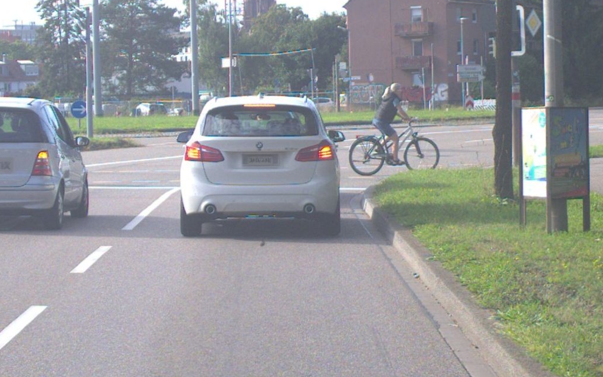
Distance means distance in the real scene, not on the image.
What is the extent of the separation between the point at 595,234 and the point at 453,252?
219 centimetres

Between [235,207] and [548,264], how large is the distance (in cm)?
626

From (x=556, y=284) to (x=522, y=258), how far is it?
2072 mm

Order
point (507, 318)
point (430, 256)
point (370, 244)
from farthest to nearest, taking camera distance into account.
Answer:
point (370, 244)
point (430, 256)
point (507, 318)

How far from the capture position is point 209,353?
12.5 meters

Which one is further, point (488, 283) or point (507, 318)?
point (488, 283)

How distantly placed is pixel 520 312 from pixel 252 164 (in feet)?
28.8

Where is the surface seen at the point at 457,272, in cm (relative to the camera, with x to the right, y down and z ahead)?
(127, 69, 1657)

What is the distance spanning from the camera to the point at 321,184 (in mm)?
21956

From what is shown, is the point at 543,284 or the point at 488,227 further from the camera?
the point at 488,227

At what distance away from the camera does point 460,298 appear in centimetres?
1528

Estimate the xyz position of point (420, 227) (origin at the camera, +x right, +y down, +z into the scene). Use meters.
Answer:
(1.28, 0.42, 21.67)

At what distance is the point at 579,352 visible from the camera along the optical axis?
10.7 metres

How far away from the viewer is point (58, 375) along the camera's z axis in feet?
37.8

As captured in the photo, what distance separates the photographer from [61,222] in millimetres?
23809

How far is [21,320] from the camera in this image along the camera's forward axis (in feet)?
47.0

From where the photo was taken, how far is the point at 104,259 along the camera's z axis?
19342 millimetres

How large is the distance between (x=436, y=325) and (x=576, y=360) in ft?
11.2

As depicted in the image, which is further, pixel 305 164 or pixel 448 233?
pixel 305 164

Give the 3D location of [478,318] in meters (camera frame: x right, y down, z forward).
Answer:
(1.21, 0.89, 13.87)

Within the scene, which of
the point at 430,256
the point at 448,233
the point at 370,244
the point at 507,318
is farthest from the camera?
the point at 370,244

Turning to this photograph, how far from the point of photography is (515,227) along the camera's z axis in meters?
20.7

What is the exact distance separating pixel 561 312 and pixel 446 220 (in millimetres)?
8827
